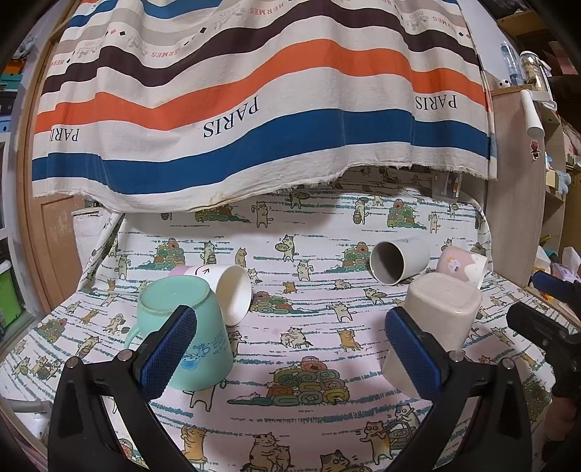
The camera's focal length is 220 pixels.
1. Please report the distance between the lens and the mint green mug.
171 mm.
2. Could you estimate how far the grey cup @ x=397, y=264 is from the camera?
407 mm.
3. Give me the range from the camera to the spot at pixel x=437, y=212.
442 mm.
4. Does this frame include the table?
Yep.
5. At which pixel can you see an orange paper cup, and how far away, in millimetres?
There isn't an orange paper cup in this view.
